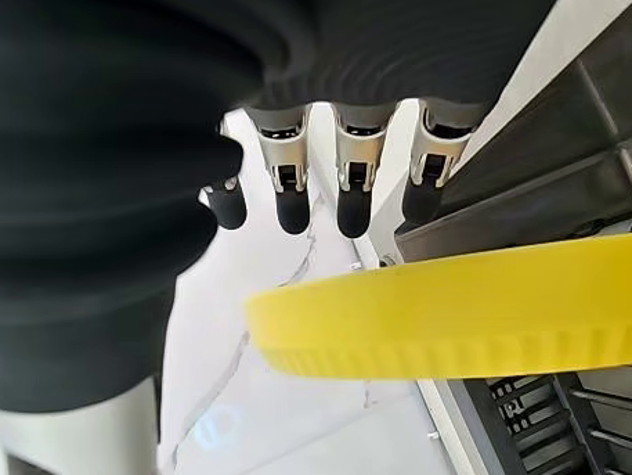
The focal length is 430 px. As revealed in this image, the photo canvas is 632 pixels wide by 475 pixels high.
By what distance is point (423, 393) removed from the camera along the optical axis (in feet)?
1.597

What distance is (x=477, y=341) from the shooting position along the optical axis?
115mm

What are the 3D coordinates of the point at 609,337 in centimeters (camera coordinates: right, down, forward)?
(7.8, 2.7, 11.4)

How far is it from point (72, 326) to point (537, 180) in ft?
0.779

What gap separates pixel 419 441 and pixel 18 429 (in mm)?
500

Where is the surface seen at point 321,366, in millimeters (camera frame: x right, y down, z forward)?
(2, 43, 143)

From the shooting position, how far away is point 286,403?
18.91 inches

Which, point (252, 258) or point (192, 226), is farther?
point (252, 258)

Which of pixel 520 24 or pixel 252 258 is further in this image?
pixel 252 258

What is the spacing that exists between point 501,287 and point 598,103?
10.6cm

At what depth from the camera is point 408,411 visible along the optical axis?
0.487m

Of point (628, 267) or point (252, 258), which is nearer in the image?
point (628, 267)

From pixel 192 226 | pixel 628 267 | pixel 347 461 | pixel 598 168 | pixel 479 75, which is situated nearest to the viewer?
pixel 192 226

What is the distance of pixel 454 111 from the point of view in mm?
118

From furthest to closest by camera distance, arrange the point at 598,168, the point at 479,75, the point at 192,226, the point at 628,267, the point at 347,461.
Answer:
the point at 347,461
the point at 598,168
the point at 628,267
the point at 479,75
the point at 192,226

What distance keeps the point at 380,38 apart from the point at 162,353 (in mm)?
63

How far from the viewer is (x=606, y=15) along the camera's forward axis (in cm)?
15.1

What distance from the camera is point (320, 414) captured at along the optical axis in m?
0.481

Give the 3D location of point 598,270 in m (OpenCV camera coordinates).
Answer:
(0.074, 0.009, 0.114)

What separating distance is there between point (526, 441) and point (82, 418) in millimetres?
354

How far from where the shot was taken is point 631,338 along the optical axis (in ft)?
0.376

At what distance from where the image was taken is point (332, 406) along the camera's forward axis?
19.02 inches

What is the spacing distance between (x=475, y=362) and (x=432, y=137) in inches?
2.75
